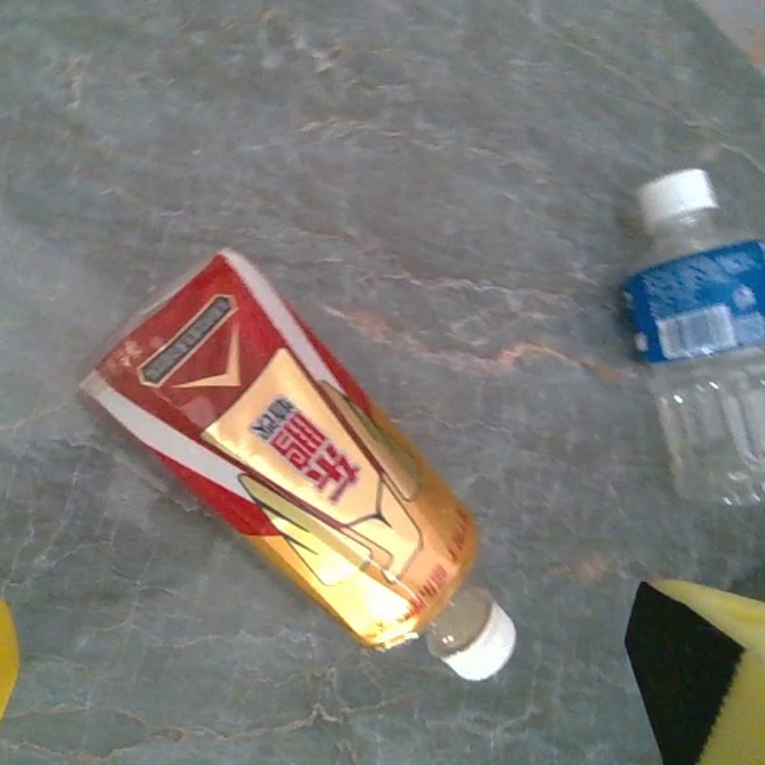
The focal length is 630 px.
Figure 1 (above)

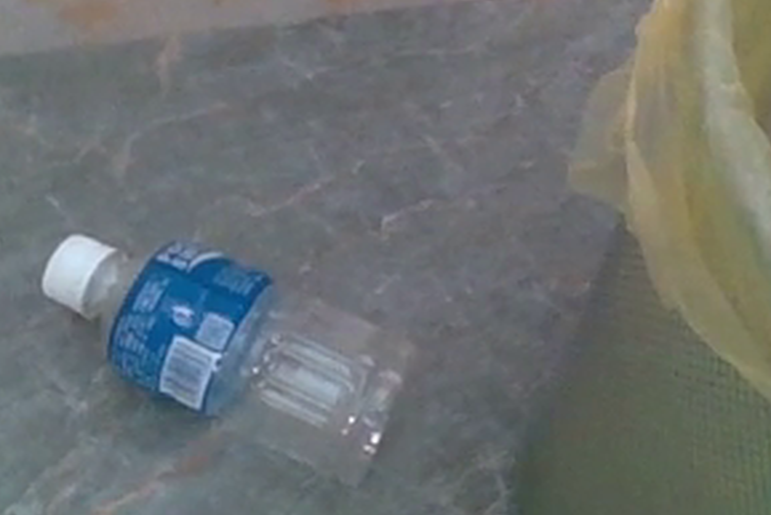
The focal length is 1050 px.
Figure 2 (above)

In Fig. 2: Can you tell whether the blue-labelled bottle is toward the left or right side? Left.
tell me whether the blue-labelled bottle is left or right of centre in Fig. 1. Right.
